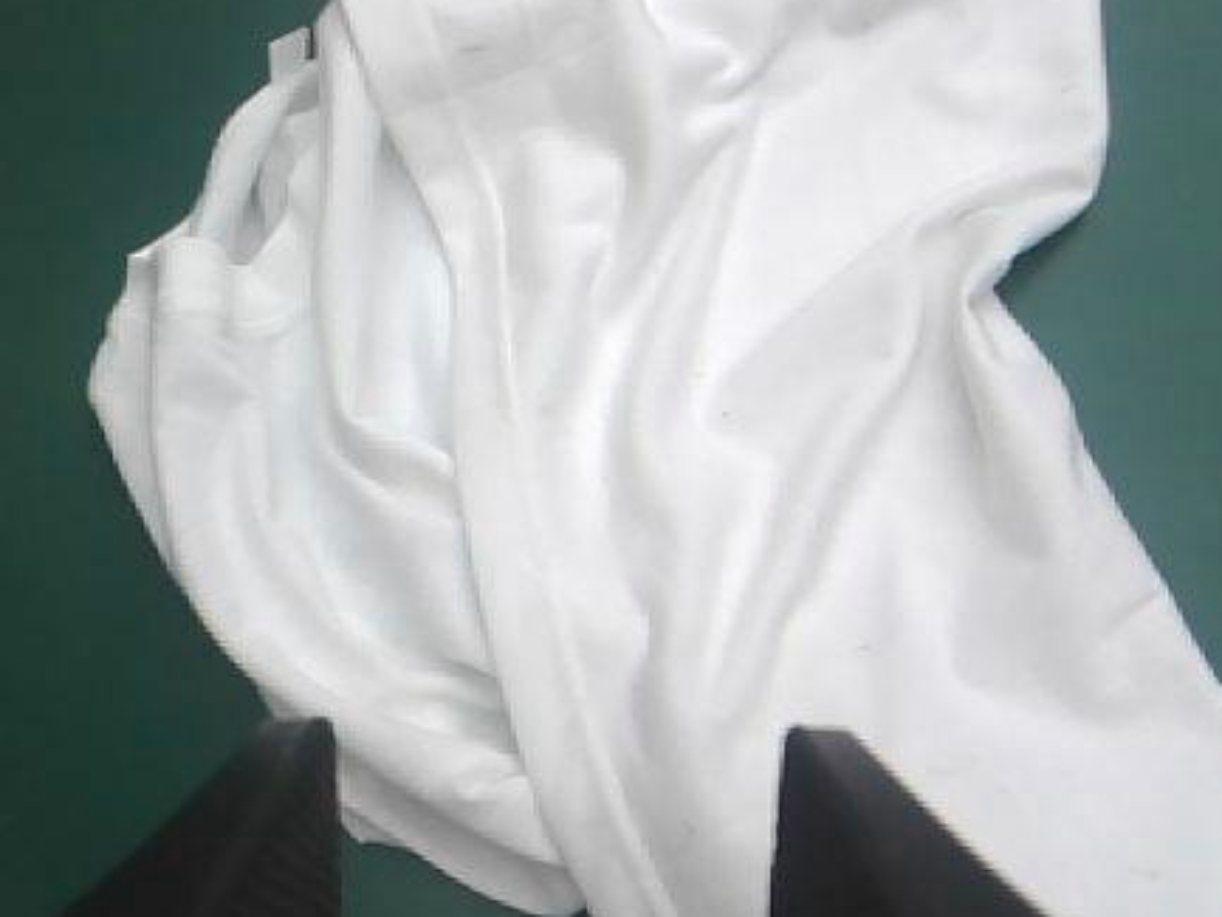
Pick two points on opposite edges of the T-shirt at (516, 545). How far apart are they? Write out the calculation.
Actual size ~ 24.5 cm
Edges: (203, 618), (1074, 417)
Apparent size = sqrt((1074 - 203)**2 + (618 - 417)**2) = 894 px
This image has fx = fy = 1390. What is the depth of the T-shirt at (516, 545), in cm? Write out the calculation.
Distance = focal length * actual size / apparent size = 1390 * 24.5 / 894 = 38.1 cm
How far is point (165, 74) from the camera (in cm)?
46.8
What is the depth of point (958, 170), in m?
0.41
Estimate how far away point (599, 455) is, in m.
0.40
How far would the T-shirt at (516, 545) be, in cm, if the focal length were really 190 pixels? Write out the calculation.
Distance = focal length * actual size / apparent size = 190 * 24.5 / 894 = 5.2 cm
